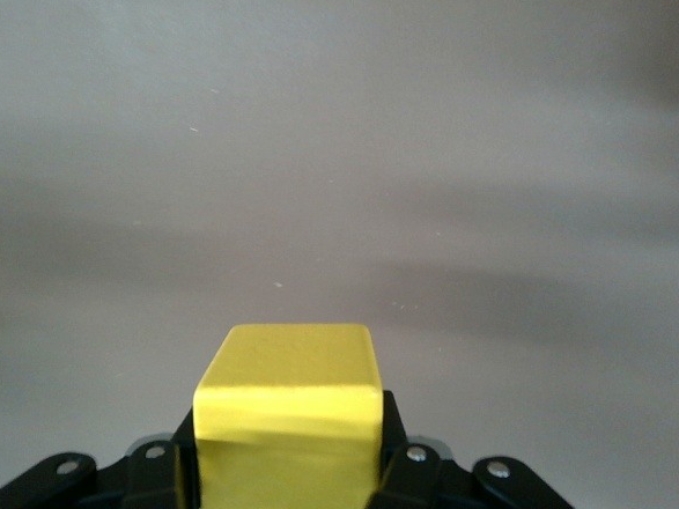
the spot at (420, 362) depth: 40.6 cm
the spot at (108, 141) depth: 35.5 cm
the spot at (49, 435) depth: 45.8 cm
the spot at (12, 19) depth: 32.9 cm
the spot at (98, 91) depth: 34.3 cm
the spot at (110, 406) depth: 44.1 cm
